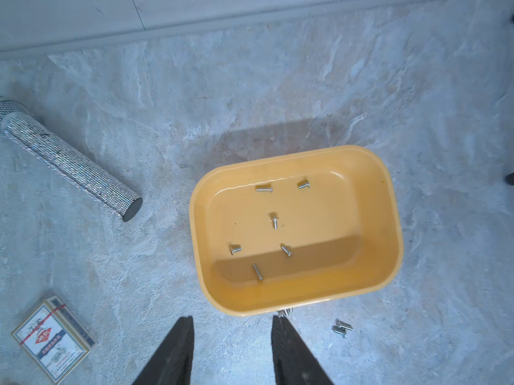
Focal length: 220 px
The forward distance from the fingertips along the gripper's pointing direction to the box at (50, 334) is 4.3 inches.
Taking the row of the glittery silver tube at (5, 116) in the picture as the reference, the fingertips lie below it.
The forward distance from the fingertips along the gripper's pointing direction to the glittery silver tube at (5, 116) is 8.6 inches.
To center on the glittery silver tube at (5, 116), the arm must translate left.
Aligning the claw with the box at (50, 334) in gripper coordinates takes 9.3 inches to the left and 7.1 inches down.
